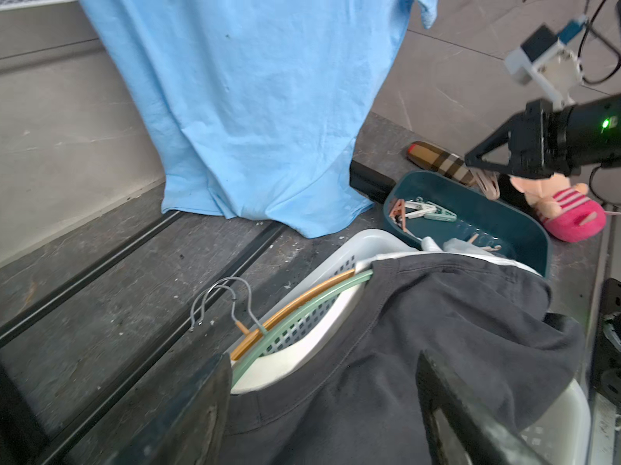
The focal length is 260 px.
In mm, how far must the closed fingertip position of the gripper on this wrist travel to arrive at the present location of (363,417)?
128

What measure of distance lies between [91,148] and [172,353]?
13.62 inches

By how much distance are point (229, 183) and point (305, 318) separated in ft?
0.871

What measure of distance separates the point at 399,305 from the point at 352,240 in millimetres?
100

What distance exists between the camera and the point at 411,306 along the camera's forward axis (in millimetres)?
244

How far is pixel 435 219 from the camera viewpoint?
0.477m

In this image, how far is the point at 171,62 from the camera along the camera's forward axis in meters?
0.333

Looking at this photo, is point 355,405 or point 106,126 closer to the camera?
point 355,405

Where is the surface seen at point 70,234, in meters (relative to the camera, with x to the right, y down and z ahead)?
(-0.394, 0.002, 0.452)

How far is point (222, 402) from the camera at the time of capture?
97mm

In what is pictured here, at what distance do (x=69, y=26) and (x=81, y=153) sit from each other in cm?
16.8

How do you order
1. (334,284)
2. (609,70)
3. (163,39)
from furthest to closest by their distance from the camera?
(609,70) → (163,39) → (334,284)

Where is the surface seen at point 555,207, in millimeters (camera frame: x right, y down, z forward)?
(436, -41, 438)

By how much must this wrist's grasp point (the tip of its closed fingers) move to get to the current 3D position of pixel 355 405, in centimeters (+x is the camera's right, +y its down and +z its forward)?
(3.0, 7.7, 10.4)

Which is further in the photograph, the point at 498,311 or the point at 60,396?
the point at 60,396

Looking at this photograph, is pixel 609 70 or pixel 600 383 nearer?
pixel 600 383

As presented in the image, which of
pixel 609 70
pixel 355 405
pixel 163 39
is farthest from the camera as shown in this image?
pixel 609 70

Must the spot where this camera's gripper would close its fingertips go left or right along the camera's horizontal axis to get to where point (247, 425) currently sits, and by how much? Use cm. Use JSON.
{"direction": "left", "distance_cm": 5.3}

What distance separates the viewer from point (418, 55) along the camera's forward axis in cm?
63.2

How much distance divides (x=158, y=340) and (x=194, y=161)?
25.5 centimetres

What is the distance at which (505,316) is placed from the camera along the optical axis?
0.214m

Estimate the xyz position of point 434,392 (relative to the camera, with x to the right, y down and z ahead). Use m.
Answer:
(0.035, 0.042, 0.073)

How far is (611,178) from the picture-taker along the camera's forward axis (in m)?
0.505

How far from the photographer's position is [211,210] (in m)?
0.466

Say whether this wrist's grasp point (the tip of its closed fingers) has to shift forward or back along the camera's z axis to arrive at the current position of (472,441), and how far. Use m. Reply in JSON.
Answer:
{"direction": "back", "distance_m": 0.040}

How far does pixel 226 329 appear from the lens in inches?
14.37

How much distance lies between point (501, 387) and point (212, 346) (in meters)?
0.317
